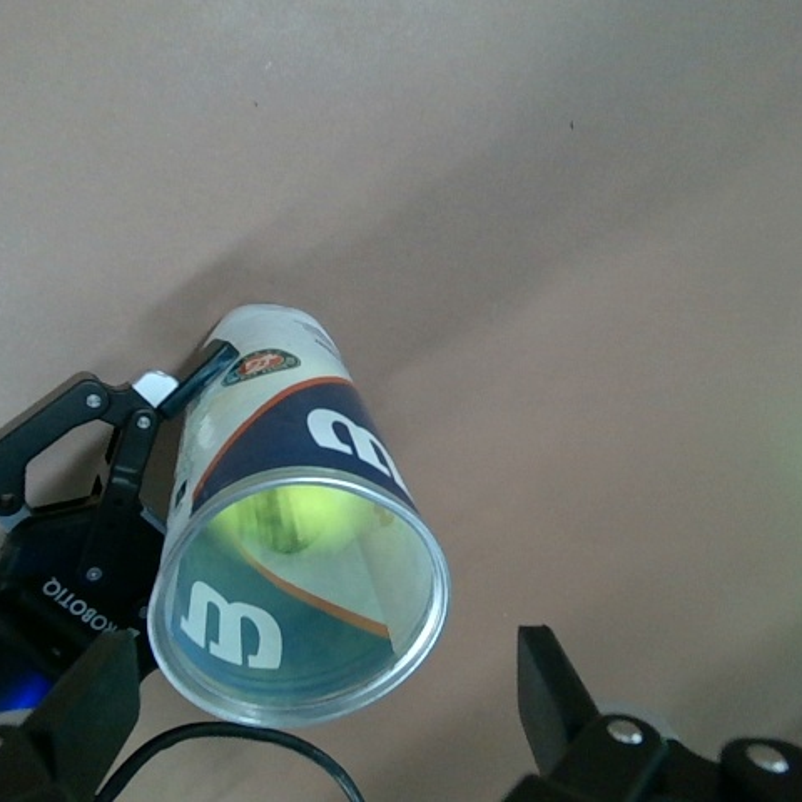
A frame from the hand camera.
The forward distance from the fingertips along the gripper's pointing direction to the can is 4 cm.
